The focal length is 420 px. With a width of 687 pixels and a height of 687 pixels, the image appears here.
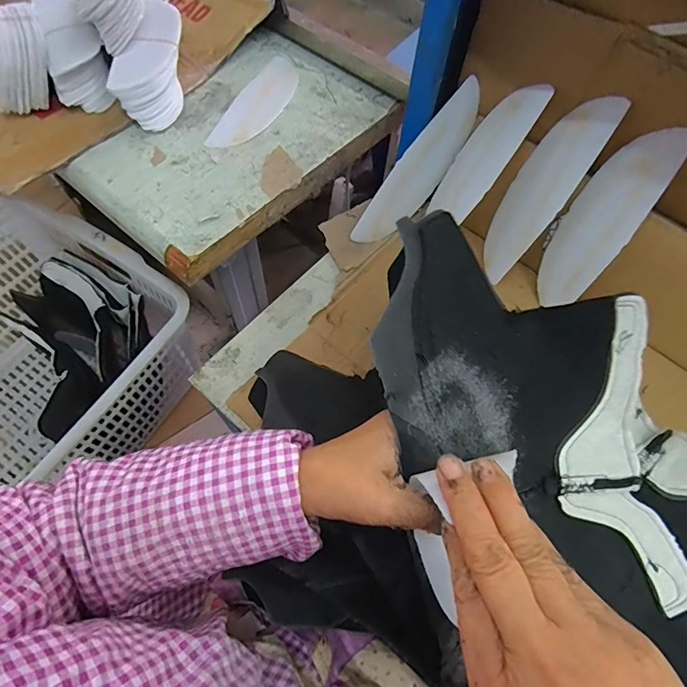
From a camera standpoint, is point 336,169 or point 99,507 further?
point 336,169

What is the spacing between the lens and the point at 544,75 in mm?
437

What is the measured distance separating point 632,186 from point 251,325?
0.438 m

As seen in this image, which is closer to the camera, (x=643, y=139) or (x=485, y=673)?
(x=485, y=673)

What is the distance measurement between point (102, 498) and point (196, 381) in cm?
21.5

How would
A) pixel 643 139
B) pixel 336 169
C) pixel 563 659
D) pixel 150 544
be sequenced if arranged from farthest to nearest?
pixel 336 169, pixel 643 139, pixel 150 544, pixel 563 659

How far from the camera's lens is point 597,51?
398mm

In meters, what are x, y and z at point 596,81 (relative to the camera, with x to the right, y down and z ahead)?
(0.247, -0.255, 0.414)

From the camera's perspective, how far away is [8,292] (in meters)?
0.782

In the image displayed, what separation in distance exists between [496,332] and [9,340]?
929 mm

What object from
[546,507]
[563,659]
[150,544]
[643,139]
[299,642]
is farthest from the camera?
[643,139]

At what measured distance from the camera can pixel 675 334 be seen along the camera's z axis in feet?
1.657

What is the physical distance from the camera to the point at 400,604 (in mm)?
324

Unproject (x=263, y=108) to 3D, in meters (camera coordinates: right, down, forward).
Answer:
(-0.114, -0.334, 0.604)

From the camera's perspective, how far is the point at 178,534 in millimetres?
262

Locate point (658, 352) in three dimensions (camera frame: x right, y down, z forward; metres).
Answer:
(0.385, 0.011, 0.519)

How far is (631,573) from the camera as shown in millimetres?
320

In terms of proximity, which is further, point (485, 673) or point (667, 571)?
point (667, 571)

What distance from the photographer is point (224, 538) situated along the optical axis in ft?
0.859

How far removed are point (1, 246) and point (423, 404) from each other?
2.717ft

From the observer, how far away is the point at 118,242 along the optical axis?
2.200 ft

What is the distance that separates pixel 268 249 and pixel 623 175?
1.069 meters

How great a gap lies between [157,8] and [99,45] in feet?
0.310
